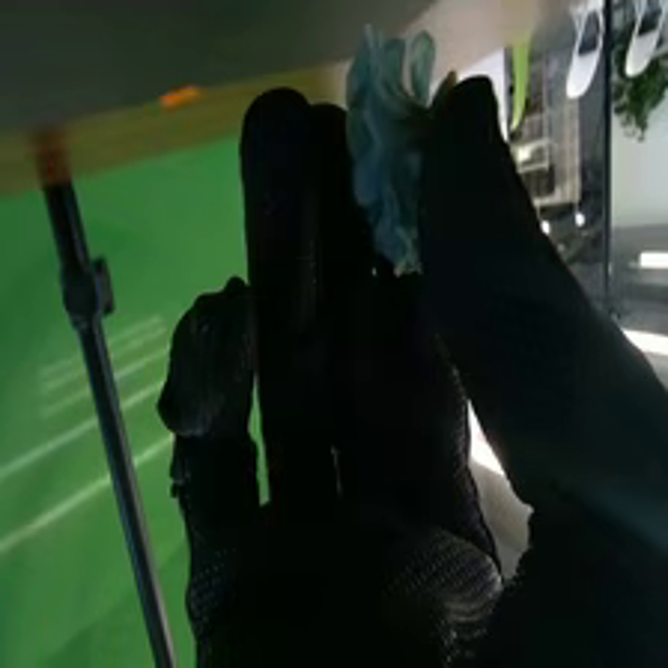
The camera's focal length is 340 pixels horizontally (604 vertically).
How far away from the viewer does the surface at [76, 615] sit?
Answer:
1.022 m.
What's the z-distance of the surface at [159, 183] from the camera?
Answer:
1.081 m.
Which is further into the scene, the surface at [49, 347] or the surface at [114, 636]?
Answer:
The surface at [114, 636].
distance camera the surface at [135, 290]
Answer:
1.046 m.
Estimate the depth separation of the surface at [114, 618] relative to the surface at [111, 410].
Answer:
0.764 m.
